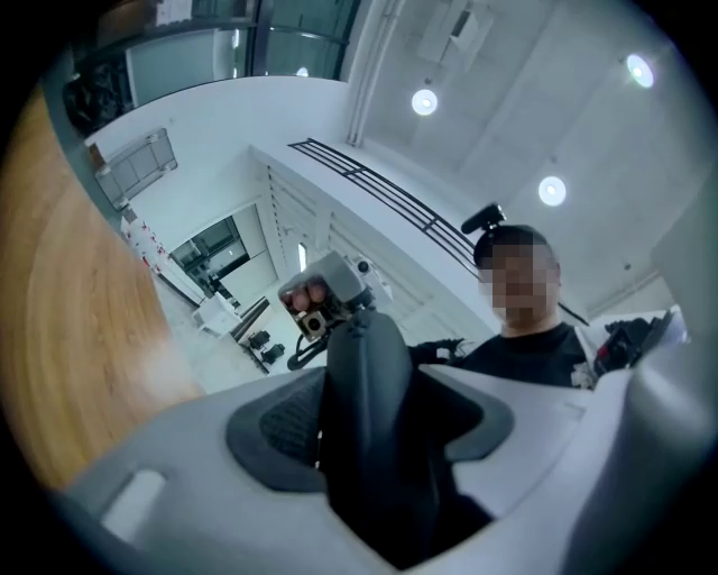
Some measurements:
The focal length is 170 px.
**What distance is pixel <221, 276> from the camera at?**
3.7 m

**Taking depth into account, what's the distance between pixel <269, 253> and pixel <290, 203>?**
2.3 m

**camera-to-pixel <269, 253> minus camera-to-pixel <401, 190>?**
2.1 m

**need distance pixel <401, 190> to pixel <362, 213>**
1.2 m

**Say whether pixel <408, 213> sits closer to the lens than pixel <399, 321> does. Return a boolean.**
True

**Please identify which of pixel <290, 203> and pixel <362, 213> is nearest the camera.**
Pixel <362, 213>

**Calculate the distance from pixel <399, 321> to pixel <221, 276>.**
4.6 m

